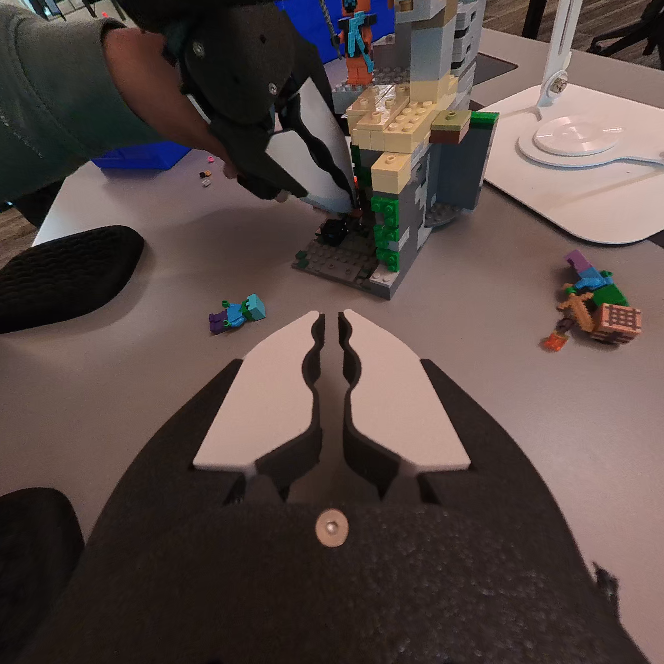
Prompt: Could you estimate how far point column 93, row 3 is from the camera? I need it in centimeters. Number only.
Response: 367.5

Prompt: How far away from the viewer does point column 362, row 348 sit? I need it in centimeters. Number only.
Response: 10.1

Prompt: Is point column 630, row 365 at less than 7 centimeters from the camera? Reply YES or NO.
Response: NO.

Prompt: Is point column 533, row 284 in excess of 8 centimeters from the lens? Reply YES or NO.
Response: YES.

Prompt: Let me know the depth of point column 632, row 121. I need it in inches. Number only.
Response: 9.7

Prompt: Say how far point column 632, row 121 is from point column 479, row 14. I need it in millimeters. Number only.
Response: 221

